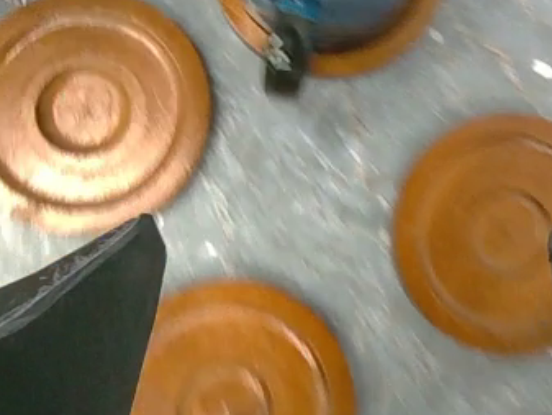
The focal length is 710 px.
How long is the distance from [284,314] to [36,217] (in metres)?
0.115

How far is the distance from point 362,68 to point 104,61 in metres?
0.116

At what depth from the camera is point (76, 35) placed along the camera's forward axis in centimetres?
32.4

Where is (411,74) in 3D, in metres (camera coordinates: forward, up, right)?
(0.327, 0.063, 0.065)

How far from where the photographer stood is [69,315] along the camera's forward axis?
0.353 ft

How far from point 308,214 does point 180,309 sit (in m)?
0.069

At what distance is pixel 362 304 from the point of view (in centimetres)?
32.2

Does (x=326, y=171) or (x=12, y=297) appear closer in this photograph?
(x=12, y=297)

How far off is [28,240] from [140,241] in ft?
0.680

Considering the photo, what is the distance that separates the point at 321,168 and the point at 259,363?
9.0 centimetres

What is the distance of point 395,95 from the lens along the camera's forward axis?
327mm

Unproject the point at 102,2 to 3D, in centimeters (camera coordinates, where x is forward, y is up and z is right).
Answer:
(32.2, 9.2, -7.7)

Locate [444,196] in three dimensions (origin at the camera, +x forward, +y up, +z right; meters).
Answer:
(0.316, 0.005, 0.077)

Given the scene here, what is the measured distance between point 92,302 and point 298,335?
205mm

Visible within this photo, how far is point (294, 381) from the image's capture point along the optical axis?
1.025ft

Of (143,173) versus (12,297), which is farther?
(143,173)

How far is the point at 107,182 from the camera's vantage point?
32.0 cm

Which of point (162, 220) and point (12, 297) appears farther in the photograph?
point (162, 220)

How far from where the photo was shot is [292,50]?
0.247m

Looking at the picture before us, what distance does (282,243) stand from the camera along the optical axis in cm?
32.4

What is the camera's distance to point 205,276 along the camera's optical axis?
324 mm
